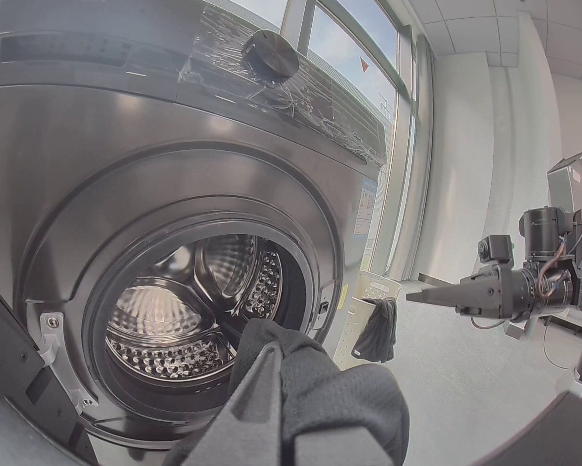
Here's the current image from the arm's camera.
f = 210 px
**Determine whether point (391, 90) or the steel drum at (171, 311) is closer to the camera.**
The steel drum at (171, 311)

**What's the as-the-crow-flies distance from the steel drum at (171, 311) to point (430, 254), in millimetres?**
2423 millimetres

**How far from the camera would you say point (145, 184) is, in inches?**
6 inches

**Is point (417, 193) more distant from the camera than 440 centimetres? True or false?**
False

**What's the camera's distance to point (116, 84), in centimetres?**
10 centimetres

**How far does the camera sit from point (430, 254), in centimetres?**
202 centimetres

